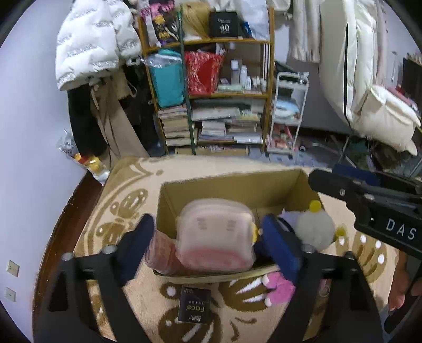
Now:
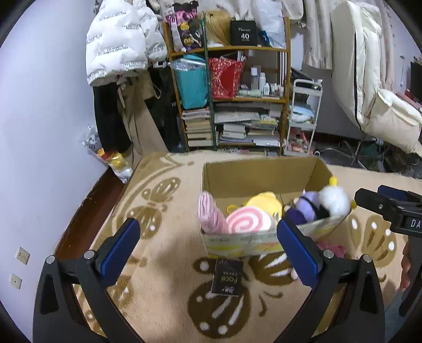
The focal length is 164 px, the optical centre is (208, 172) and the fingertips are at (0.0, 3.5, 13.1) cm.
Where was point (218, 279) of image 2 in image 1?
[184, 308]
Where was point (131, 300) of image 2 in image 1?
[106, 320]
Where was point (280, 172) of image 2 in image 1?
[254, 187]
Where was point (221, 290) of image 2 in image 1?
[188, 318]
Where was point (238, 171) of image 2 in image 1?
[201, 189]
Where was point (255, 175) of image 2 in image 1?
[224, 192]
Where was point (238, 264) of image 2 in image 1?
[204, 293]
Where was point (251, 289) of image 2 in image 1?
[221, 315]
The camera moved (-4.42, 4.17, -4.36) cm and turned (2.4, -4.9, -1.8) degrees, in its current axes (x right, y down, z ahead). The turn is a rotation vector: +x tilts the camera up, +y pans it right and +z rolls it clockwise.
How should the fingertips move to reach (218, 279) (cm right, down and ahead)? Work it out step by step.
Same point in image 1: (184, 308)
Lens distortion: too large to triangulate
Depth by eye ~ 21.9 cm
Right of the camera ~ 1.6 cm
Down from the camera ~ 17.1 cm
From the fingertips = (right, down, depth) - fingertips = (1.6, 17.1, 21.9) - (0.0, 3.5, 13.1) = (1.6, 13.6, 8.8) cm
Between the fingers? no
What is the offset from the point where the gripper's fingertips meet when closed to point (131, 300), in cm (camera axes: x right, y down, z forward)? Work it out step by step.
Same point in image 1: (106, 320)
Lens distortion: too large to triangulate
Depth by eye ~ 20.8 cm
Right of the camera ~ -14.6 cm
Down from the camera ~ 24.2 cm
From the fingertips = (right, down, depth) - fingertips = (-14.6, 24.2, 20.8) - (0.0, 3.5, 13.1) = (-14.6, 20.7, 7.7) cm
Between the fingers? no
